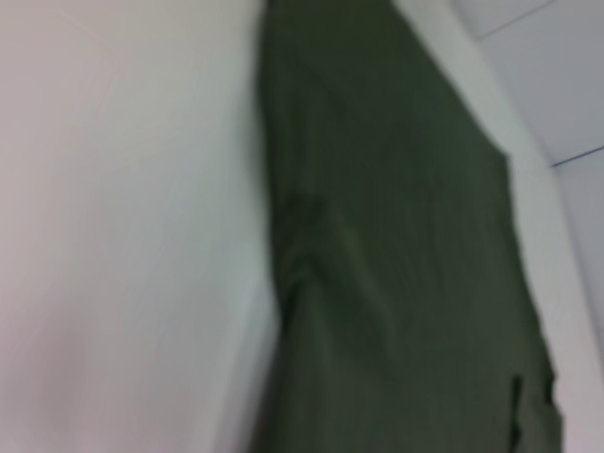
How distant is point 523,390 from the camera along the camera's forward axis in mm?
568

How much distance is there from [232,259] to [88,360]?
0.097m

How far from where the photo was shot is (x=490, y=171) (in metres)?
0.749

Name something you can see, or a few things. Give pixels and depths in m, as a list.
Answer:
- shirt [396,236]: 0.455 m

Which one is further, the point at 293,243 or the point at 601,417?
the point at 601,417

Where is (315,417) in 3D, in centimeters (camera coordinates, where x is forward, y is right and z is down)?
(29.2, 1.0, 9.5)

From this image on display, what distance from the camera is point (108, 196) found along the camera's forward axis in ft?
0.782

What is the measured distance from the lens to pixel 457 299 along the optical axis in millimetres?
511

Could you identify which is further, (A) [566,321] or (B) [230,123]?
(A) [566,321]

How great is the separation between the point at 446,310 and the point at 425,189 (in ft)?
0.393

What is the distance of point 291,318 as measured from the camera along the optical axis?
29.7 cm

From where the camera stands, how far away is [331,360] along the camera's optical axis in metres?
0.316

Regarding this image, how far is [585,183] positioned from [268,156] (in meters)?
0.917

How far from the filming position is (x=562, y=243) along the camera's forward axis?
3.194 feet

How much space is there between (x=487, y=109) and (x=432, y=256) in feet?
1.473

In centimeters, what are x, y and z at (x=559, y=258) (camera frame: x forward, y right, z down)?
(91.6, 41.6, 4.5)

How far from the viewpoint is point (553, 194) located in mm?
1054

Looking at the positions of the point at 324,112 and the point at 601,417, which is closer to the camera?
the point at 324,112
